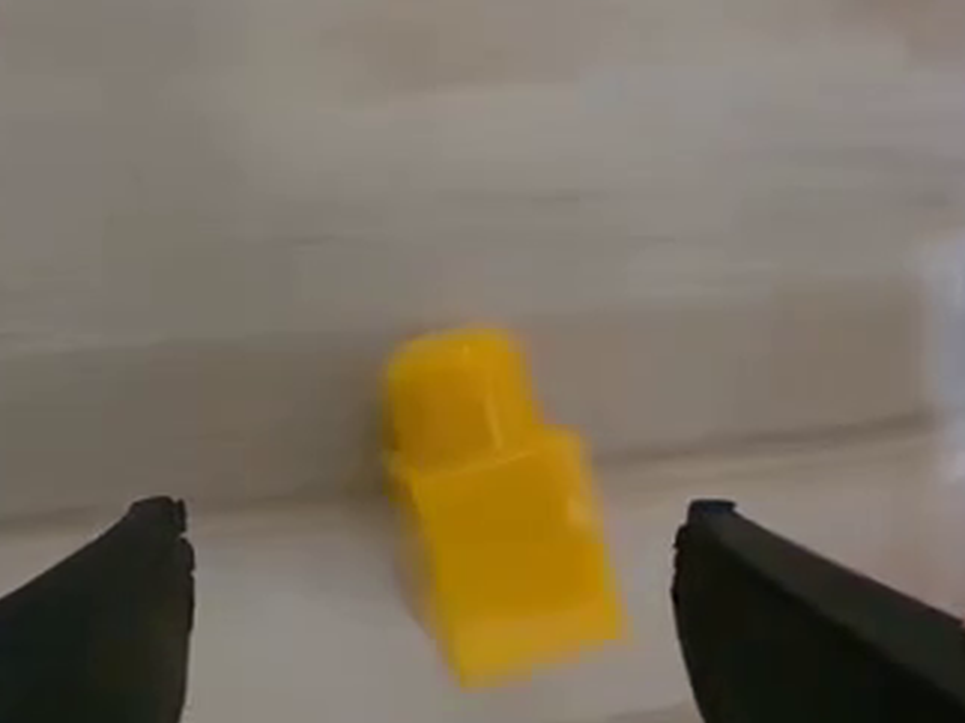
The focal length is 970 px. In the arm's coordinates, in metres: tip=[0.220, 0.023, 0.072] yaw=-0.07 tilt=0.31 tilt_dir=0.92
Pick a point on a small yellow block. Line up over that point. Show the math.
Small yellow block: pixel (491, 470)
Where the gripper would land: (329, 433)
Offset right in the picture: about 0.023 m
Offset up in the picture: about -0.002 m
Picture right, in the arm's axes = (cos(yaw), sin(yaw)) = (cos(-0.07), sin(-0.07)) = (0.998, -0.070)
Picture up, in the arm's axes = (-sin(yaw), cos(yaw)) = (0.070, 0.998)
Move = offset right * picture right + offset up * picture up = 0.023 * (0.998, -0.070) + (-0.002) * (0.070, 0.998) = (0.023, -0.004) m
Target = tip + move = (0.220, 0.023) + (0.023, -0.004) = (0.243, 0.019) m
Length of the move = sqrt(0.023^2 + (-0.004)^2) = 0.023 m
Lined up to begin with (within 0.02 m)? 0.023 >= 0.02, so no
